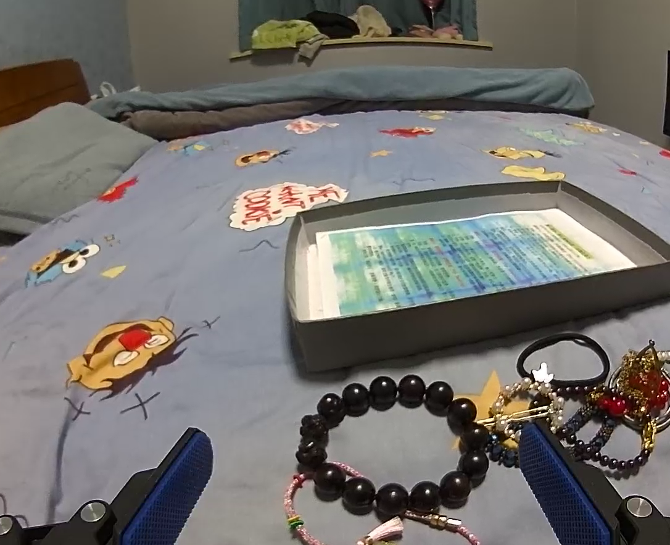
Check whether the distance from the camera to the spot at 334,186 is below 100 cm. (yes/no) yes
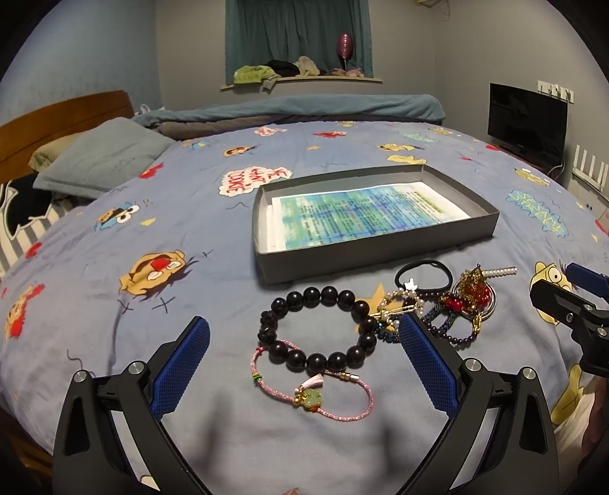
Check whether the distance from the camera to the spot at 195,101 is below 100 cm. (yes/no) no
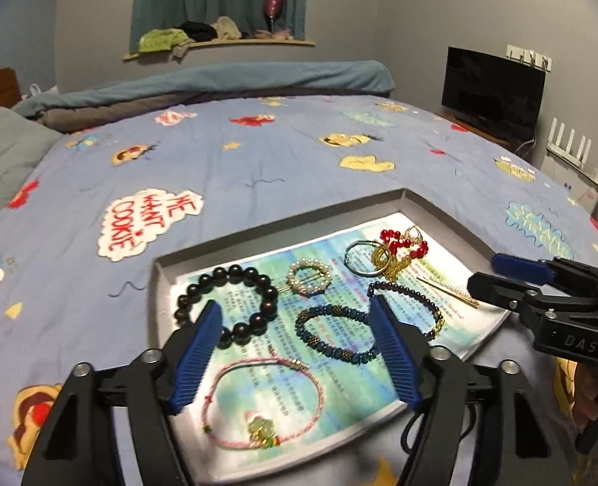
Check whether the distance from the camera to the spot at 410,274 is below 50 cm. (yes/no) yes
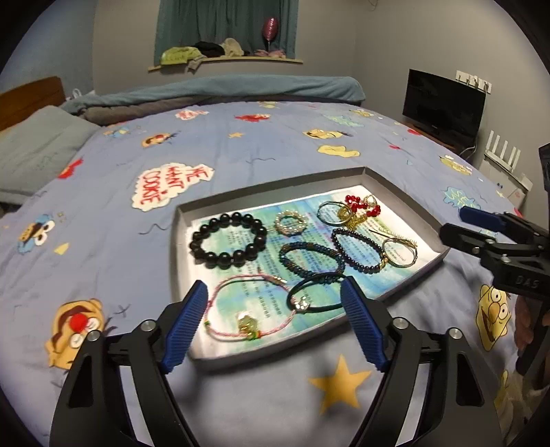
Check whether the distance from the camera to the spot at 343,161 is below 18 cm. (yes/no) no
